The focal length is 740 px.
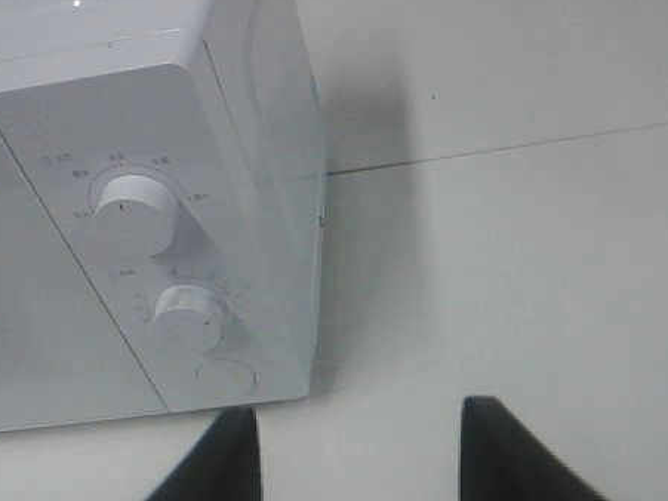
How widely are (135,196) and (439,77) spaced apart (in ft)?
1.538

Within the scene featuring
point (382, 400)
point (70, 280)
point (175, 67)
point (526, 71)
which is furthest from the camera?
point (526, 71)

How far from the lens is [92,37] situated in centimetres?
33.4

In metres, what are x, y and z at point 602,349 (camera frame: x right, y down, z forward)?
(0.169, 0.062, 0.464)

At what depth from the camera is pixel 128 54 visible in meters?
0.316

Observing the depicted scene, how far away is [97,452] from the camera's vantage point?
0.471 meters

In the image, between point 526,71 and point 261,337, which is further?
point 526,71

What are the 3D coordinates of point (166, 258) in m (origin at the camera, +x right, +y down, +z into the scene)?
(-0.085, 0.004, 0.378)

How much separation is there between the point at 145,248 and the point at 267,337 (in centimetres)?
10.1

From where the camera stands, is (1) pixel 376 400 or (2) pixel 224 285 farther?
(1) pixel 376 400

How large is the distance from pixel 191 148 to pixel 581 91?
457mm

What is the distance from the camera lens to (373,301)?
1.737 feet

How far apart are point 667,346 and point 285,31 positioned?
1.088ft

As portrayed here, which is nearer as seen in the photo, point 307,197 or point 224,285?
point 224,285

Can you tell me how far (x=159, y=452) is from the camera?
1.517ft

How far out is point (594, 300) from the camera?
0.494m

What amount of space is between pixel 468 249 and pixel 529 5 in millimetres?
380

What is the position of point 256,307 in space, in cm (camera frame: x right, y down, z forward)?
(-4.2, 3.1, 40.4)

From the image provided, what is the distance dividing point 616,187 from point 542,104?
0.132 meters

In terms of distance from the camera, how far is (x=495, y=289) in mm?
517

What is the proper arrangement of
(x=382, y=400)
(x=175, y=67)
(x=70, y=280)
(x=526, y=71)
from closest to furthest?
(x=175, y=67)
(x=70, y=280)
(x=382, y=400)
(x=526, y=71)

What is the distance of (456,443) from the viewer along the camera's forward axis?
17.05 inches

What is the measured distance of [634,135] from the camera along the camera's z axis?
61.7cm
